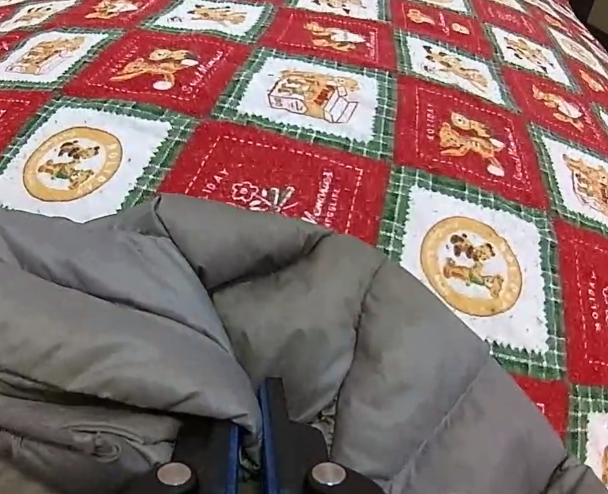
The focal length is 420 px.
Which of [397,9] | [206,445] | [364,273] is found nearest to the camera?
[206,445]

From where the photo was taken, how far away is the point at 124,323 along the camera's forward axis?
0.10 metres

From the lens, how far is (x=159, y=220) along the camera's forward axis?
0.13 m

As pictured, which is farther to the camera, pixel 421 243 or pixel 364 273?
pixel 421 243

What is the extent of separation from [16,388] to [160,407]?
0.136ft

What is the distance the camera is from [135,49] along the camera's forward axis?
24.9 cm

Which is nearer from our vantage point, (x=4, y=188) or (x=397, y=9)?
(x=4, y=188)

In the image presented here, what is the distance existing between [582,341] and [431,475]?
0.11 metres

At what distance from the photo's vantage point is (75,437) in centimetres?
8.3

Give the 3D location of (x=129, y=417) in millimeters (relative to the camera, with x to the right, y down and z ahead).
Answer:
(-41, 41, 89)

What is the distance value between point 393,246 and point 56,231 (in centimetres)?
12.8

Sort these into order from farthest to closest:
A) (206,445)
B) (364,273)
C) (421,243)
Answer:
(421,243) > (364,273) > (206,445)

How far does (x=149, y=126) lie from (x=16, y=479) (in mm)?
172

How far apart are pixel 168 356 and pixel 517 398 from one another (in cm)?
10.0

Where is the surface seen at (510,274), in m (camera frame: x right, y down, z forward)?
(0.094, 0.010, 0.174)

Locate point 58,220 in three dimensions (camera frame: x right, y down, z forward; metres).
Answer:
(-0.083, -0.010, 0.126)

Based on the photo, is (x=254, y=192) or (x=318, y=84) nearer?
(x=254, y=192)

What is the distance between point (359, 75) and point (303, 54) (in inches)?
1.62

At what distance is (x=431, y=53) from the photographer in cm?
30.2

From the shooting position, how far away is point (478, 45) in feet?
1.09

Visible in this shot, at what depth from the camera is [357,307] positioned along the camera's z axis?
0.12 metres

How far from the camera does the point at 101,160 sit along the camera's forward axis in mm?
182

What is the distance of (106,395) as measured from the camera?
87 millimetres
